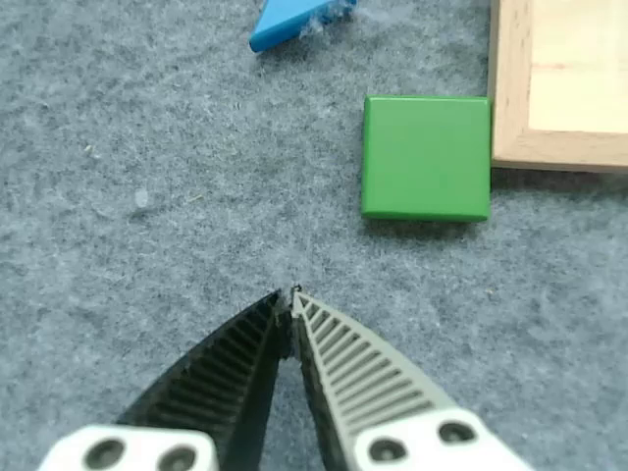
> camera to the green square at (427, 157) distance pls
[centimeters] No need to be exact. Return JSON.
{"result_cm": 12}
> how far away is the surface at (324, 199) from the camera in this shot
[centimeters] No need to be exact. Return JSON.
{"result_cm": 14}
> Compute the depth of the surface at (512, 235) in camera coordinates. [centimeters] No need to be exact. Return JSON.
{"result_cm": 13}
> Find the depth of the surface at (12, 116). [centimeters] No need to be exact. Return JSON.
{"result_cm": 14}
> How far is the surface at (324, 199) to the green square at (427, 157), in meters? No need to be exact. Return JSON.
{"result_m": 0.03}
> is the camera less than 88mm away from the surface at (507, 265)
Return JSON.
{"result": false}
